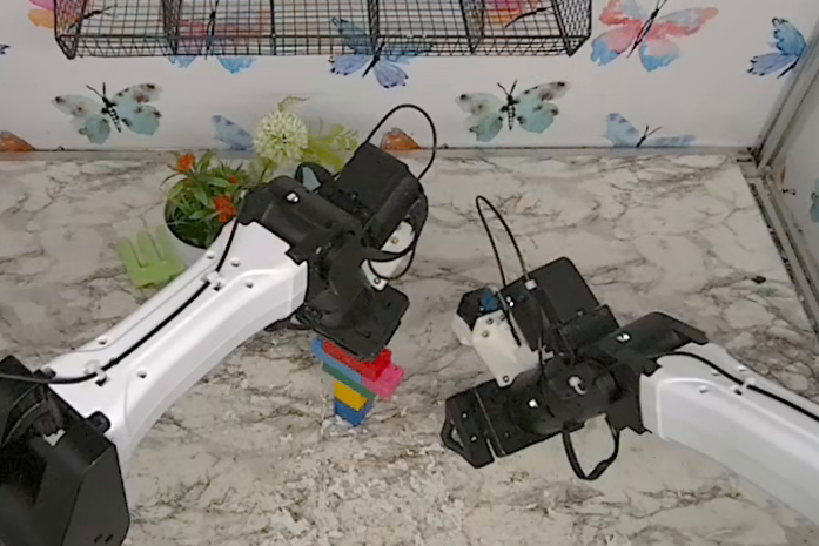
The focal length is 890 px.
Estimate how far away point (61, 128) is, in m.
1.24
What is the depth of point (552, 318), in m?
0.71
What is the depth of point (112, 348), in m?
0.53
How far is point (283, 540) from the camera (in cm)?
89.5
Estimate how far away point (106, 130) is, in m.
1.25
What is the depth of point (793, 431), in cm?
52.5
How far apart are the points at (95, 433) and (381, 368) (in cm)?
43.1
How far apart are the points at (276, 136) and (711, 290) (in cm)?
57.0
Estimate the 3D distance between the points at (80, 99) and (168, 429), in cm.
49.0
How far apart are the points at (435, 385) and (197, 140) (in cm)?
49.7
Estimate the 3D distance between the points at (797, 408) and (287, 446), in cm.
54.3
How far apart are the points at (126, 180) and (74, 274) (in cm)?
16.6
